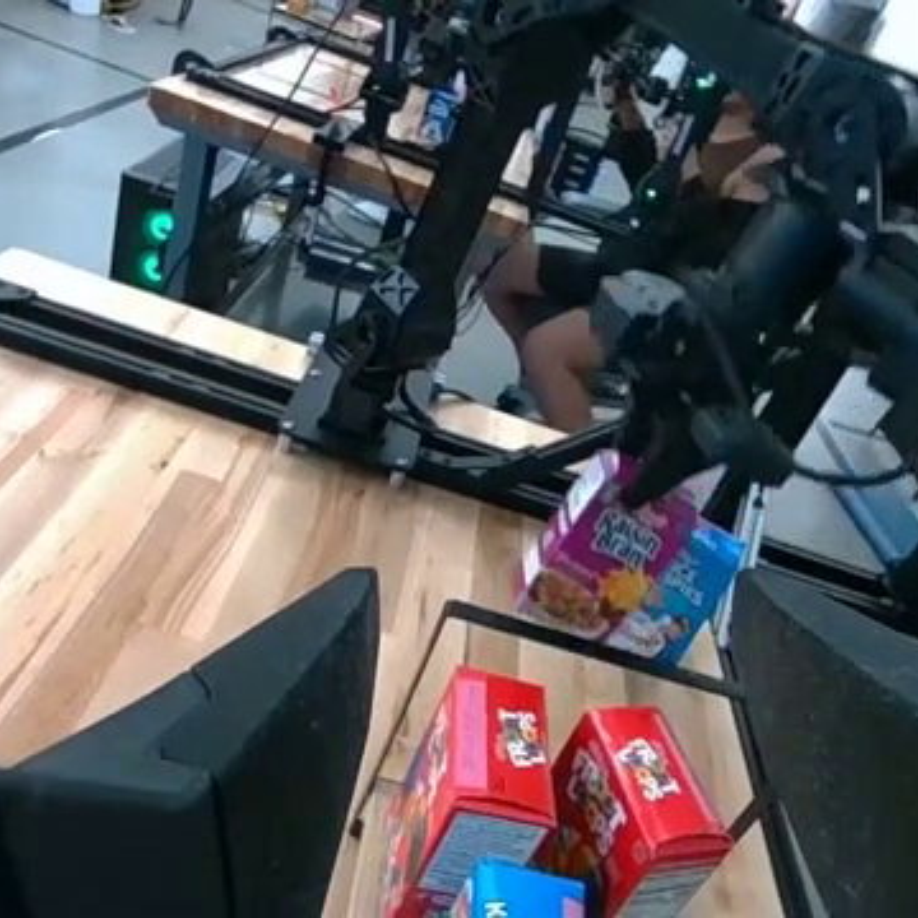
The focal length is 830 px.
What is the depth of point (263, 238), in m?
2.70
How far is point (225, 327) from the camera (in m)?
0.88
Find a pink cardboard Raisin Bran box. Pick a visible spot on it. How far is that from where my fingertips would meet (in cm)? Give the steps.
Where the fingertips would meet: at (568, 610), depth ≈ 11.0 cm
Pink cardboard Raisin Bran box: at (603, 552), depth ≈ 56.0 cm
Forward = object depth - fingertip depth = 56.0 - 11.0 = 45.0 cm
Right of the fingertips ≈ 6.5 cm
Down from the fingertips ≈ 3.9 cm
Total distance = sqrt(forward^2 + right^2 + down^2) = sqrt(45.0^2 + 6.5^2 + 3.9^2) = 45.6 cm
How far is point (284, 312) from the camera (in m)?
2.68
